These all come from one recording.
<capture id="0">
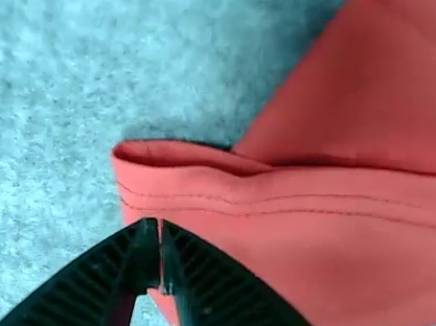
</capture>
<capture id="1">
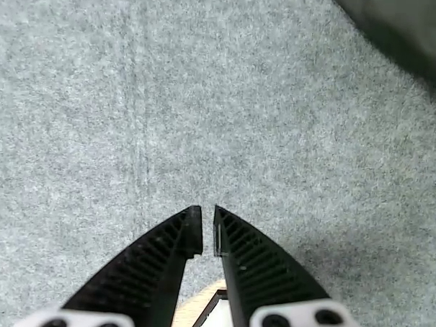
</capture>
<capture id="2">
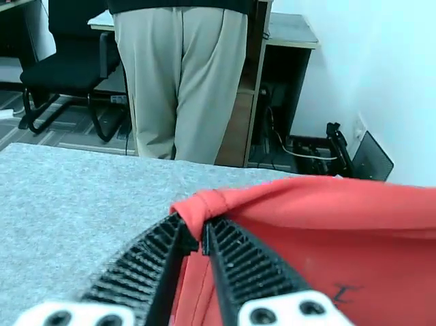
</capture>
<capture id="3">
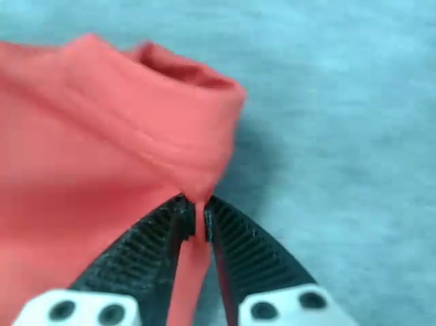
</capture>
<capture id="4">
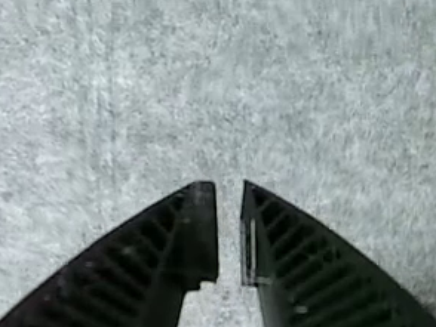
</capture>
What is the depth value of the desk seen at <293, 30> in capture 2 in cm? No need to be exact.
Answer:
124 cm
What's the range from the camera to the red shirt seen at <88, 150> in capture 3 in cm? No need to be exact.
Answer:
14 cm
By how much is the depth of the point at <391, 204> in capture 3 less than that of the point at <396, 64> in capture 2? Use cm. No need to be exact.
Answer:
82 cm
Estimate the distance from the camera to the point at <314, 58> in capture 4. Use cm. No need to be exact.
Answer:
25 cm
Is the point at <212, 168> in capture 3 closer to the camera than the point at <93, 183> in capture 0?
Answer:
Yes
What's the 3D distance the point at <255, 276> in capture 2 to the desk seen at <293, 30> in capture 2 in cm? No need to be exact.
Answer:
132 cm
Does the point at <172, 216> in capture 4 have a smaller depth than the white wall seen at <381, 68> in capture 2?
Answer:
Yes
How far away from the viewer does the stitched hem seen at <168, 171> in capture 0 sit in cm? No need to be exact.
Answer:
16 cm
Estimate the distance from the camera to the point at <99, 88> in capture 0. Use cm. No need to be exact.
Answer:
14 cm
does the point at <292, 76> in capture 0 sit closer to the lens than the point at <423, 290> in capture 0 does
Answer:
Yes
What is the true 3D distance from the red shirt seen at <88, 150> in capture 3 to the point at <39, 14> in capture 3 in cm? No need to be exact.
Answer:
9 cm
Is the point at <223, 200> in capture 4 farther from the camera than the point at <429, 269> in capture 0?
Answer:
Yes
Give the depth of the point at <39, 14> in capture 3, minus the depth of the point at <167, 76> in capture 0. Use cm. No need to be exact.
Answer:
3 cm
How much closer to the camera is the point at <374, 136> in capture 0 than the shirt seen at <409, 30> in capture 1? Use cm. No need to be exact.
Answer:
6 cm
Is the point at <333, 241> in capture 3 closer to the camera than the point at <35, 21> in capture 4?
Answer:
Yes
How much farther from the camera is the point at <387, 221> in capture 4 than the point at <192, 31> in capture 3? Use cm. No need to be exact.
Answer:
10 cm
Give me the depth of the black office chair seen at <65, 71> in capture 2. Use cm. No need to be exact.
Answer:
168 cm
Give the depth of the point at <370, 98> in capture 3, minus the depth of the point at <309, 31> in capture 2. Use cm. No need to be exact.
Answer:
-109 cm
